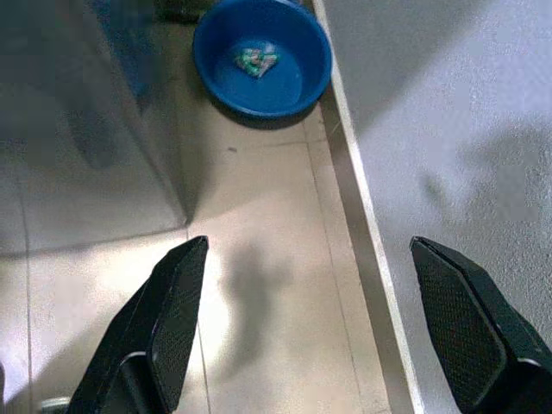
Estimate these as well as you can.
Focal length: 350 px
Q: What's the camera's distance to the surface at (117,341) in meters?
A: 0.069 m
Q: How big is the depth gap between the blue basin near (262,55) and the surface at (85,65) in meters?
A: 0.589 m
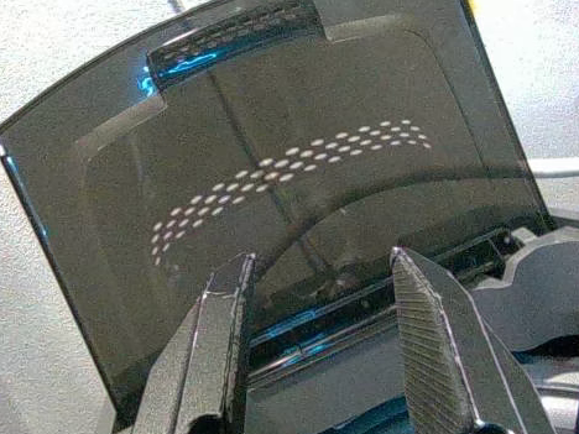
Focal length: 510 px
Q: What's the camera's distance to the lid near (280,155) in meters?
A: 0.426 m
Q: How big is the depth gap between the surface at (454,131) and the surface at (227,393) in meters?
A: 0.380 m
